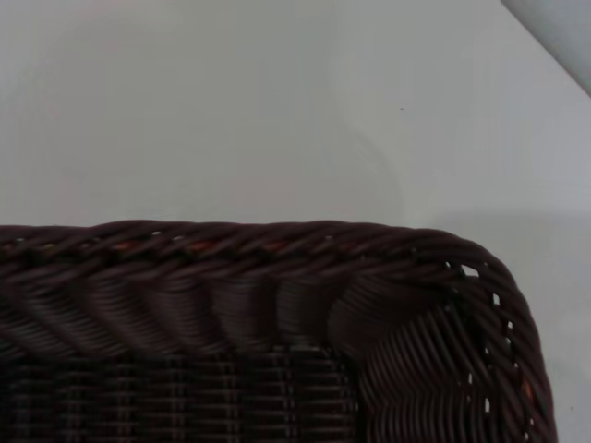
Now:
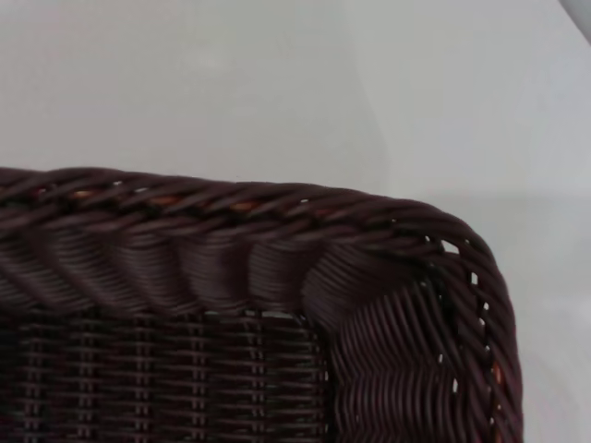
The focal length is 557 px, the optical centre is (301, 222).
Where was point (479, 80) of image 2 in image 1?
[439, 96]
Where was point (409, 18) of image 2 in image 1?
[365, 44]
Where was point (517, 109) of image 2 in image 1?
[478, 119]
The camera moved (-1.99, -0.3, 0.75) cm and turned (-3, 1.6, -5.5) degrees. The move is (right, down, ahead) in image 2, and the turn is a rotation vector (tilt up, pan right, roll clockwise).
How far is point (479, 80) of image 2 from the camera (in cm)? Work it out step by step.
In image 1: (439, 96)
Lens distortion: small
With the camera's turn undone = (439, 96) rotated by (3, -1.6, 5.5) degrees = (437, 79)
Parallax in x = 437 − 479 = -42 px
Pixels from centre = 437 − 301 = 136 px
Depth = (focal length × move right − pixels from centre × move ahead) / parallax = (557 × (-1.99) − 136 × 0.75) / (-42) = (-1108.43 − 102) / (-42) = -1210.43 / (-42) = 28.8 cm
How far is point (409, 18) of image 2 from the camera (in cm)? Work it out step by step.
In image 1: (365, 44)
Lens distortion: small
With the camera's turn undone = (365, 44) rotated by (3, -1.6, 5.5) degrees = (369, 18)
Parallax in x = 369 − 409 = -40 px
Pixels from centre = 369 − 301 = 68 px
Depth = (focal length × move right − pixels from centre × move ahead) / parallax = (557 × (-1.99) − 68 × 0.75) / (-40) = (-1108.43 − 51) / (-40) = -1159.43 / (-40) = 29.0 cm
